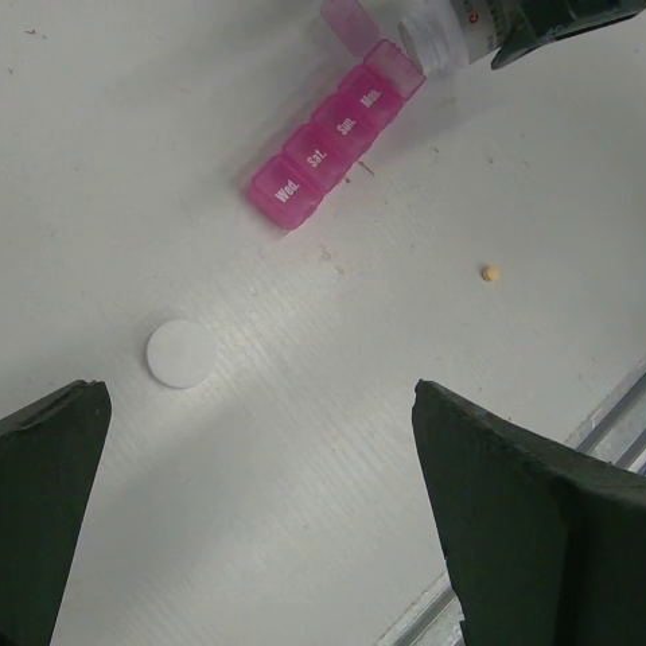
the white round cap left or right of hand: left
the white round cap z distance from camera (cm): 30
